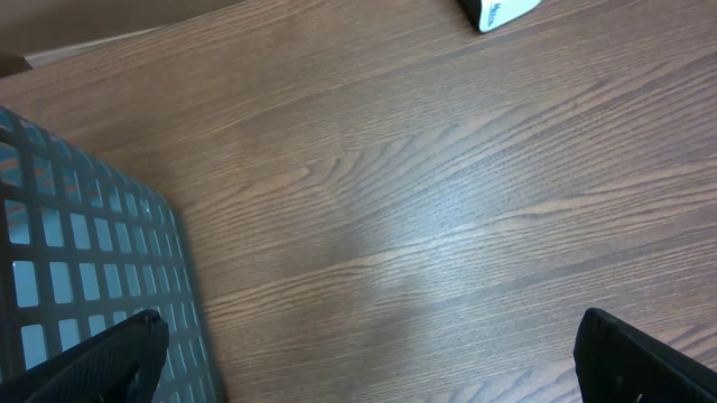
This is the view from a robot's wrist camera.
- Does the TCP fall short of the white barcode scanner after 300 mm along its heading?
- Yes
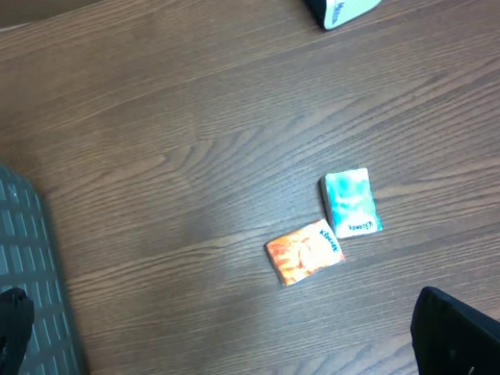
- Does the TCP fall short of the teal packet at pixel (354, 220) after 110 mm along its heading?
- Yes
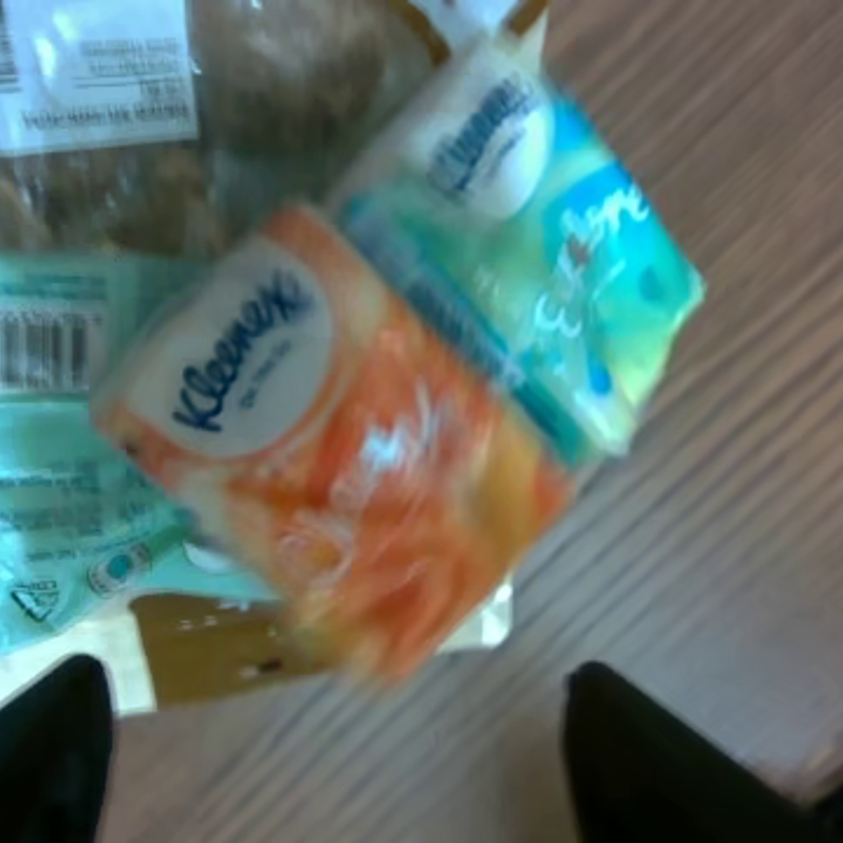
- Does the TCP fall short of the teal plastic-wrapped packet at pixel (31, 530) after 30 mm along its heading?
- Yes
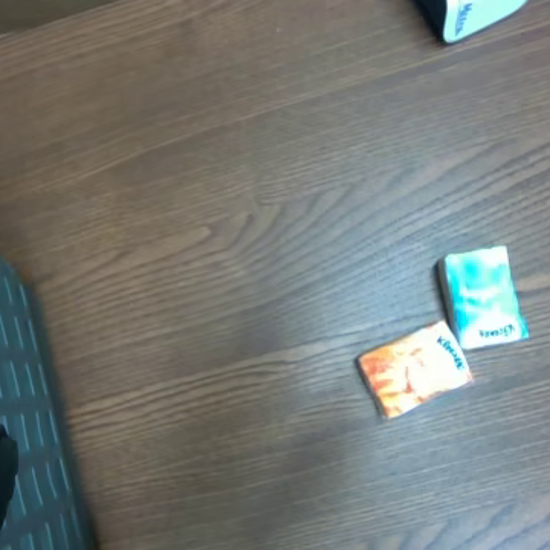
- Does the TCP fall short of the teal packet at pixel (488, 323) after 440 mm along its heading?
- No
